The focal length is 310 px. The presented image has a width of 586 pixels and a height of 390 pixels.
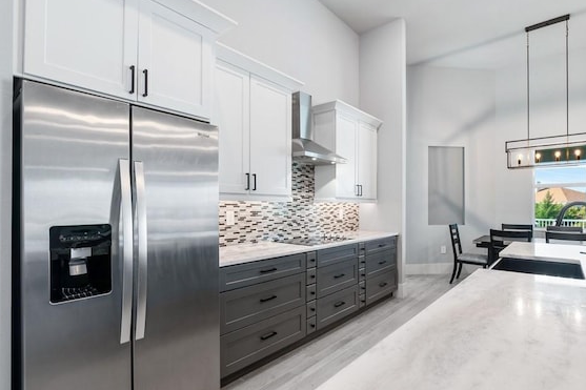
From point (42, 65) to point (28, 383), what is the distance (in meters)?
1.31

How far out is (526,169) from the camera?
5181 mm

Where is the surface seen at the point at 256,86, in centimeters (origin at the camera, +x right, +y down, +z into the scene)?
(-32, -95, 272)

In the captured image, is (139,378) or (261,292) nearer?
(139,378)

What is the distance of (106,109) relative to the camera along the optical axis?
151 centimetres

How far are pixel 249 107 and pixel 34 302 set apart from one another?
75.8 inches

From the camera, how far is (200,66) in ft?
6.42

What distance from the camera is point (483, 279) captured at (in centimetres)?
137

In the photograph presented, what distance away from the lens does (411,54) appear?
531 cm

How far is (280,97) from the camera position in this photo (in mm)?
2946

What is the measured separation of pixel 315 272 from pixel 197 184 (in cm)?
149

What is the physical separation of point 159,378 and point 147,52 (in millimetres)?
1752

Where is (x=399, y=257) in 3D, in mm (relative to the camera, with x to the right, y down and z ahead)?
(1489, 865, 4190)

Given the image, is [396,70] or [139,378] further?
[396,70]

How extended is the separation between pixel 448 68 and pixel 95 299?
6407 millimetres

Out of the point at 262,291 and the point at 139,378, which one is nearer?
the point at 139,378

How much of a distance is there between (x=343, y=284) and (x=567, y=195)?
454 cm

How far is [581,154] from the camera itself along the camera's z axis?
4.07 metres

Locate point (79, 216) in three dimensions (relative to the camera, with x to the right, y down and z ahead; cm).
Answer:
(-94, 9, 142)

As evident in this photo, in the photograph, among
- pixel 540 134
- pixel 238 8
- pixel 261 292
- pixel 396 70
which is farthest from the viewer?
pixel 540 134

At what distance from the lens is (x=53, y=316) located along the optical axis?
135 centimetres

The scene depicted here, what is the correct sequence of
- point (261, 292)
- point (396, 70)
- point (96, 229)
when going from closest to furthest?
point (96, 229), point (261, 292), point (396, 70)

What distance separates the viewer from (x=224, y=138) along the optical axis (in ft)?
8.07
